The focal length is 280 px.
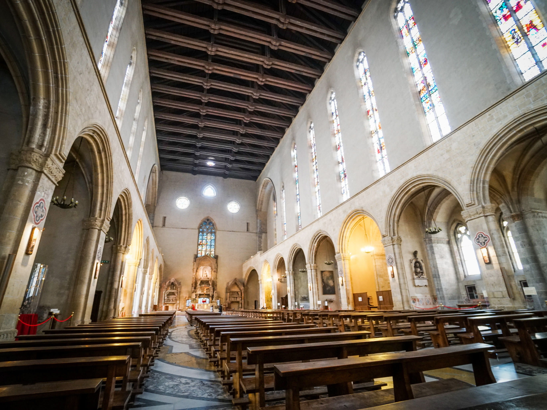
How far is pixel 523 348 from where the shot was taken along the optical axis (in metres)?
3.37

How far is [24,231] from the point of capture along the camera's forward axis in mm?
4268

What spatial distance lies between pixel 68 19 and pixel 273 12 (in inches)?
350

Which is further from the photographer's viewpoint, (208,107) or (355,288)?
(208,107)

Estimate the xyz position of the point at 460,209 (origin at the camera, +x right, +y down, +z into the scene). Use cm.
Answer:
(737, 16, 1131)

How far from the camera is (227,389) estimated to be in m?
3.04

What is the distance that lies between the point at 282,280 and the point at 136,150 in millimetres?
12443

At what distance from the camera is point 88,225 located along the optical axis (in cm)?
739

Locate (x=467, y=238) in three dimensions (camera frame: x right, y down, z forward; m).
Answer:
(7.61, 1.31, 11.22)

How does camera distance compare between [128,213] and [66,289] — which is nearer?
[66,289]

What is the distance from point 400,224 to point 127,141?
10303 millimetres

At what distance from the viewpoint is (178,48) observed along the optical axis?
558 inches

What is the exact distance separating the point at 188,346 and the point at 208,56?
45.3ft

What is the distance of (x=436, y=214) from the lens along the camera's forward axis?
11056mm

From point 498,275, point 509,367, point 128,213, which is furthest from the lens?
point 128,213

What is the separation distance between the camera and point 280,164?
2035 cm

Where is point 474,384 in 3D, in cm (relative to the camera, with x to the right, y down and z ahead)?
(194, 173, 276)

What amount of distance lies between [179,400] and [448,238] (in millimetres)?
11741

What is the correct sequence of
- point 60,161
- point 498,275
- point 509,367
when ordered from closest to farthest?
1. point 509,367
2. point 60,161
3. point 498,275

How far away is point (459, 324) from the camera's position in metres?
4.43

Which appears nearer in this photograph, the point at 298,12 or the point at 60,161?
the point at 60,161

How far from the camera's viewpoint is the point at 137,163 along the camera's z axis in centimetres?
1241

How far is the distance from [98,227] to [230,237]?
58.3ft
